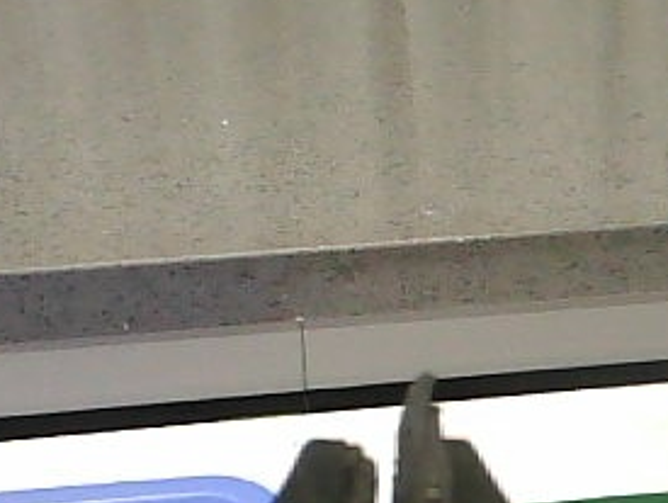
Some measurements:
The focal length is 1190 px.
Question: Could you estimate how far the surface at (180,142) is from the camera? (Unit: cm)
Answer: 73.2 cm.

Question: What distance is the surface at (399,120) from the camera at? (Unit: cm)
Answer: 74.3 cm.

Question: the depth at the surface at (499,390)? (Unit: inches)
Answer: 24.5 in.

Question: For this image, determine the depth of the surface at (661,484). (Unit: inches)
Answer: 21.6 in.

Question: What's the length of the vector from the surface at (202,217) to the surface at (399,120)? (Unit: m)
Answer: 0.172 m.

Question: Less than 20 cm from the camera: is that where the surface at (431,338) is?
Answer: No.

